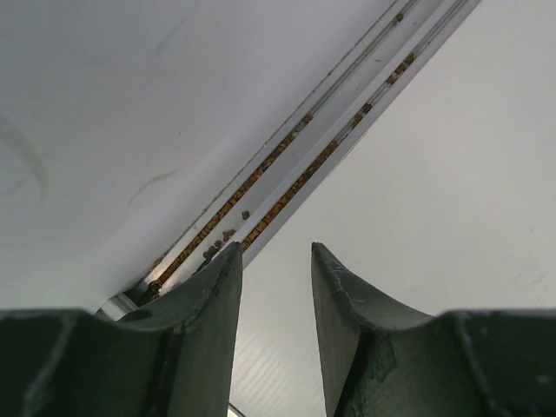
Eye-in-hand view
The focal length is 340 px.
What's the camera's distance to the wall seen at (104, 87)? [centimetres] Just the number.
10.2
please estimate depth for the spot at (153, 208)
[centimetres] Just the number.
22.3
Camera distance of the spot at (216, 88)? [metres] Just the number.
0.167
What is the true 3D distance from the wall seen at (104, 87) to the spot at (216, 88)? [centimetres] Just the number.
7.3
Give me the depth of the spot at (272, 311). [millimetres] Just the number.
305
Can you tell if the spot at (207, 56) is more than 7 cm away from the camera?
yes
